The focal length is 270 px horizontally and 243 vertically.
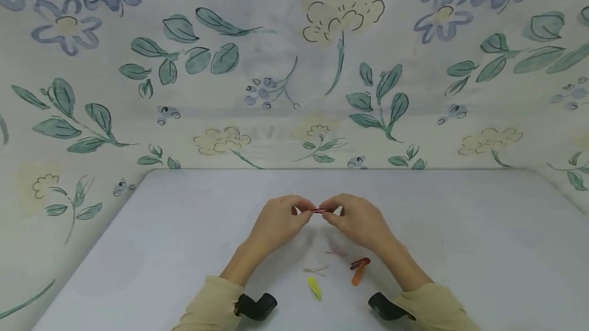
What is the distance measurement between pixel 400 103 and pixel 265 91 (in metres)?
0.280

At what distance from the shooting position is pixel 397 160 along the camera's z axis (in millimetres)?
668

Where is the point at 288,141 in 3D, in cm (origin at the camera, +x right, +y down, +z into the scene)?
(-1.4, -6.4, 63.0)

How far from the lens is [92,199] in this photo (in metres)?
0.554

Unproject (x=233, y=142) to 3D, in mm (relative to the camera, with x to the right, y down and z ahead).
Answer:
(-144, -60, 636)

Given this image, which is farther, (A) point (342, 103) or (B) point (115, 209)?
(B) point (115, 209)

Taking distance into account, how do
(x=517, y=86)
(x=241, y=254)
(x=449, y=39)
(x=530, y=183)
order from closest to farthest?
1. (x=241, y=254)
2. (x=449, y=39)
3. (x=517, y=86)
4. (x=530, y=183)

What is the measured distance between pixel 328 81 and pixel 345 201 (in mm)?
256

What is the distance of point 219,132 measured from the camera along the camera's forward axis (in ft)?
2.005

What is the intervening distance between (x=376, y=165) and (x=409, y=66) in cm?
28.3

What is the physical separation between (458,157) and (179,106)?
66.1 cm

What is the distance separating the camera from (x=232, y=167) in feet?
2.265

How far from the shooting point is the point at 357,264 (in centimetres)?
48.4

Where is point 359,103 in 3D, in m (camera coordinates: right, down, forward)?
(0.136, -0.144, 0.550)

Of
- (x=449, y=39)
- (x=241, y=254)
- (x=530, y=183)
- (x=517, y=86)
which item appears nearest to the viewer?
(x=241, y=254)

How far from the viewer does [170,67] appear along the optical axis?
0.504 metres

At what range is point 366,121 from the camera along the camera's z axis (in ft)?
1.915

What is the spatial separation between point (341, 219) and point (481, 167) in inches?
17.93

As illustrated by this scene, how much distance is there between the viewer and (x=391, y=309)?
391 millimetres

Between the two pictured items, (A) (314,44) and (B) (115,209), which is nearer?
(A) (314,44)

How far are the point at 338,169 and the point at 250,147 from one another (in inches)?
9.33

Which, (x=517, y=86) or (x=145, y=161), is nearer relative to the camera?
(x=517, y=86)

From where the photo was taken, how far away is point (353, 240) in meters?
0.419
